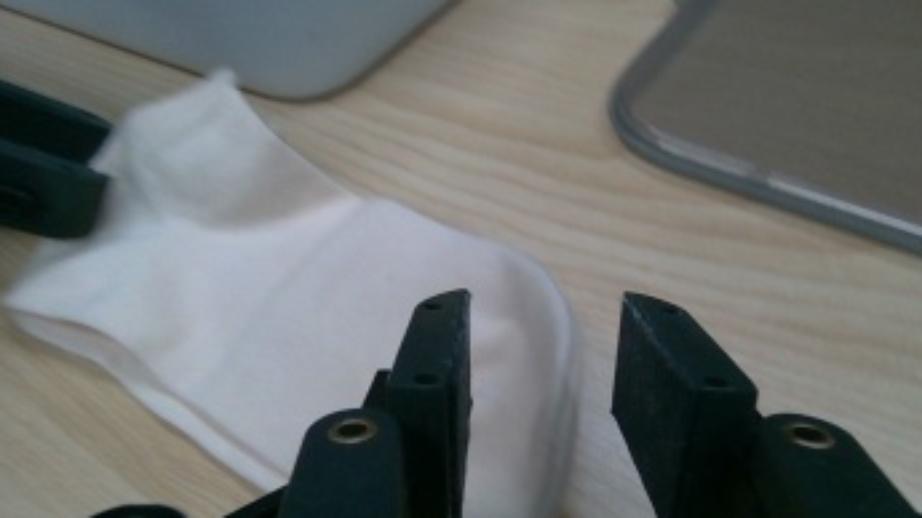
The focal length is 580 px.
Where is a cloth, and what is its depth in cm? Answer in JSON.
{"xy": [236, 295], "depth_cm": 17.1}
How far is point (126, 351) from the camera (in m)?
0.162
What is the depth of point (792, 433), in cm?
7.1
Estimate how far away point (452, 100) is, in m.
0.227
